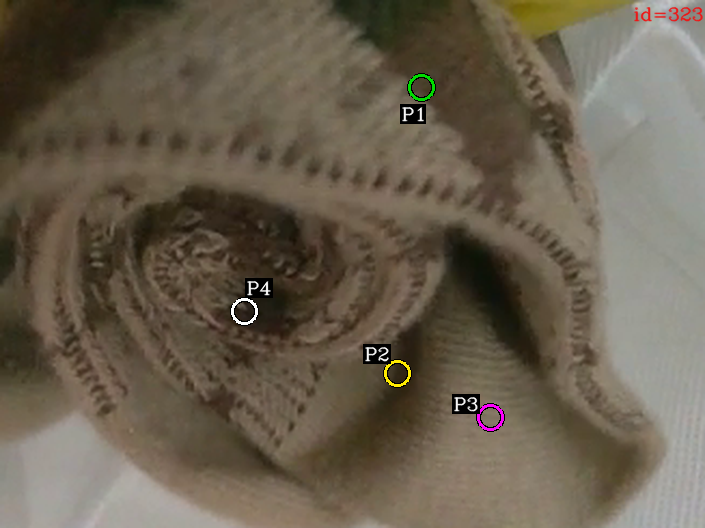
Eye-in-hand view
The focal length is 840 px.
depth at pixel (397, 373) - 0.090 metres.
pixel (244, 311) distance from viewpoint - 0.084 metres.
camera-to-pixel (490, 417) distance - 0.083 metres.
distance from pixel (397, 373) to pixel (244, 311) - 0.018 metres.
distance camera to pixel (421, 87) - 0.054 metres.
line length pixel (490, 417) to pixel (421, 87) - 0.040 metres.
